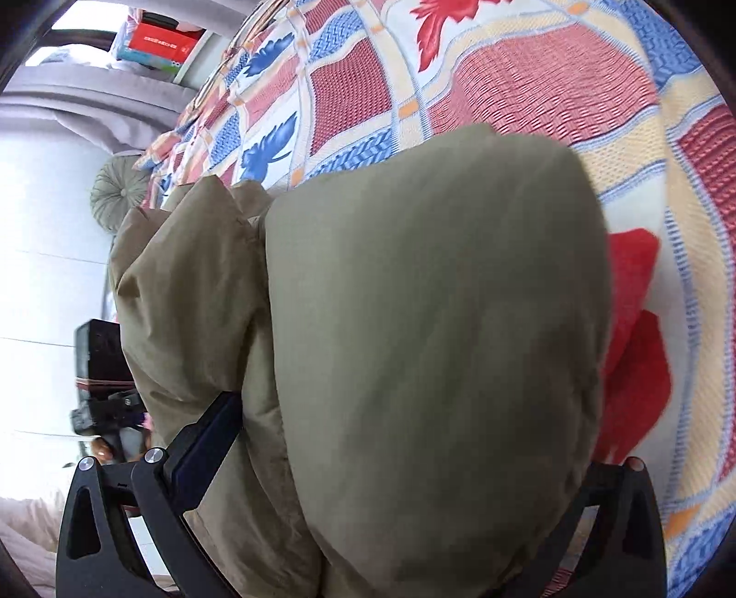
Operator: Is the surface at (377,106) farther from the camera than the surface at (269,85), or is it the other way around? Reply in plain English.
Robot: the surface at (269,85)
Operator: Give me the range from the camera to the surface at (200,169). Give it in mm. Roughly is fine. Reply in plain English.
Robot: 467 millimeters.
Operator: Work out which of the surface at (237,133) and the surface at (359,141) is closer to the camera. Reply in plain English.
Robot: The surface at (359,141).
